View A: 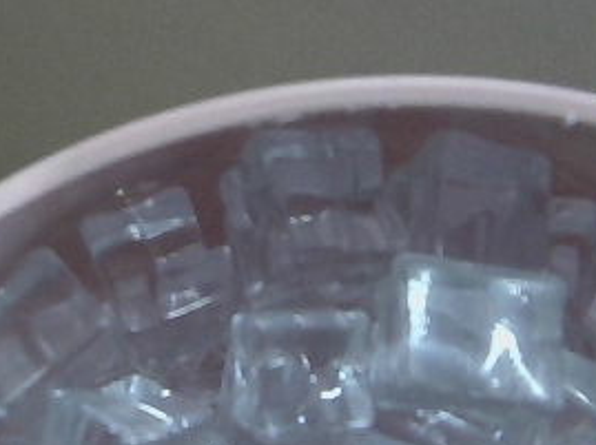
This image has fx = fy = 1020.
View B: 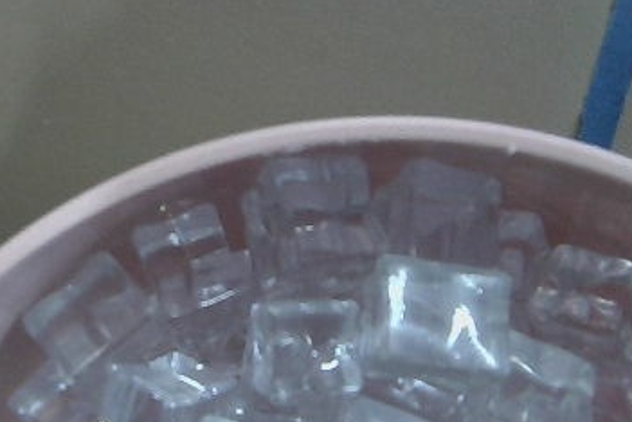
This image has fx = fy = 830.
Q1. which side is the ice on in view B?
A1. Right

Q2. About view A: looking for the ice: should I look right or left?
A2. Right

